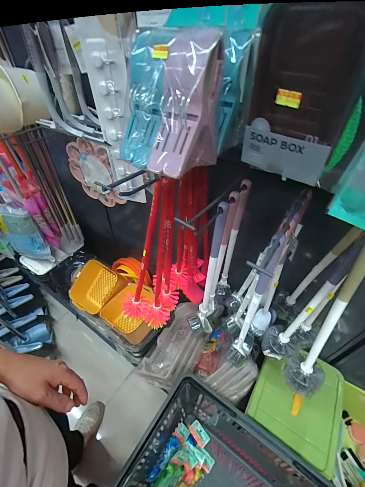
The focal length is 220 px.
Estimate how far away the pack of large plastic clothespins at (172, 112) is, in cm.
27.5
